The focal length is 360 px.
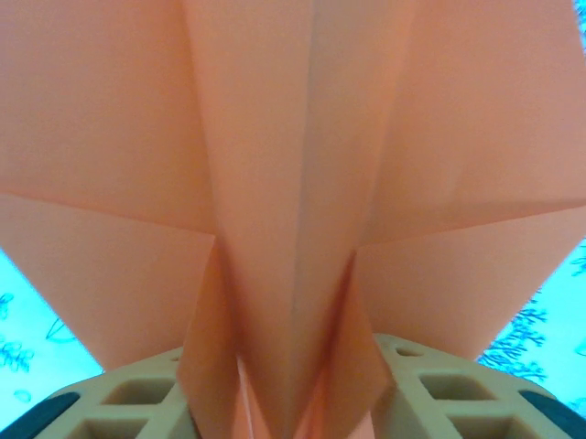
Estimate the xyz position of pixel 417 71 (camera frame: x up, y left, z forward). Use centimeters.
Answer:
(3.3, -2.9, 8.0)

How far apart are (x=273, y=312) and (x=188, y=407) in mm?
26

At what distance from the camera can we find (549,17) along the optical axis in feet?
0.252

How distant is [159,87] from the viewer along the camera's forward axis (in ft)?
0.263

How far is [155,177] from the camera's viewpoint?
81 mm

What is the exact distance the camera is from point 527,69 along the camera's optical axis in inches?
3.12

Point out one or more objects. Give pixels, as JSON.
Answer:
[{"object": "plane", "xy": [293, 183]}]

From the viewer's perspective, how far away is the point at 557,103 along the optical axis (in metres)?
0.079

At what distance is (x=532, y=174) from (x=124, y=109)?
0.093m

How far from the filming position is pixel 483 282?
82 millimetres

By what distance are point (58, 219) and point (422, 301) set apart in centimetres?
8.5

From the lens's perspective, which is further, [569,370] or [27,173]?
[569,370]

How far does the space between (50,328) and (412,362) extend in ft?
0.312

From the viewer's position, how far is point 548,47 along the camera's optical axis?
0.078 metres

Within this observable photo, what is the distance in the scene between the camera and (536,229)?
0.265ft

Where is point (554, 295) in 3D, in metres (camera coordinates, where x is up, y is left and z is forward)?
(-0.022, -0.076, 0.103)

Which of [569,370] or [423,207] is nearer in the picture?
[423,207]

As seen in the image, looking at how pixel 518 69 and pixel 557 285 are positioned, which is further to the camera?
pixel 557 285
